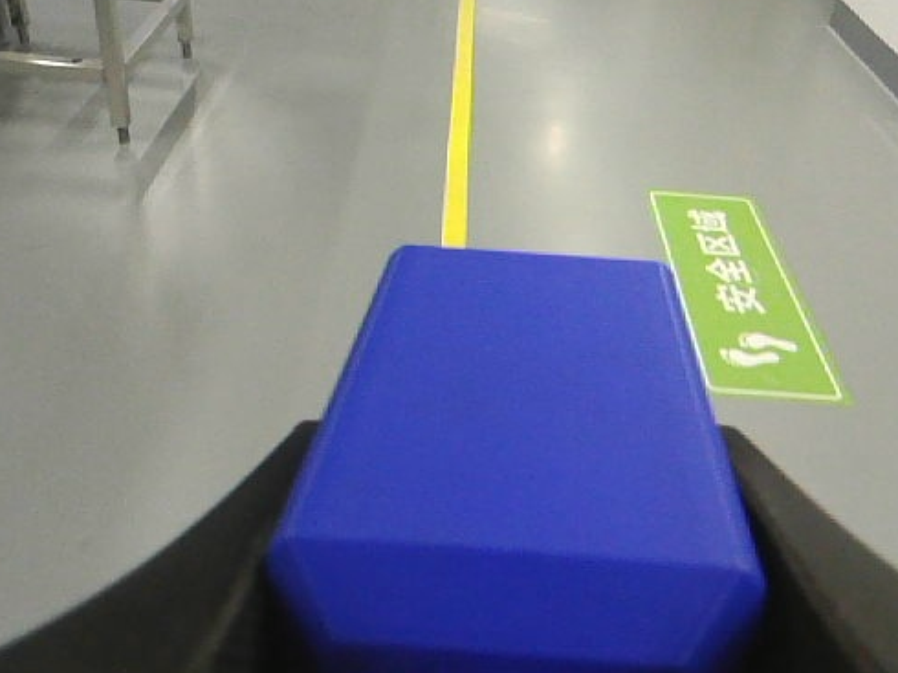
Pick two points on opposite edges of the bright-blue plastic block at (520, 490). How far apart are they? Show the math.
Physical size: about 4.5 cm
Edge pixels: (295, 490), (737, 490)
Size in pixels = 737 - 295 = 442 px
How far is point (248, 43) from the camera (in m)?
2.789
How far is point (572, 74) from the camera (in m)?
2.892
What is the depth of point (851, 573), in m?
0.083
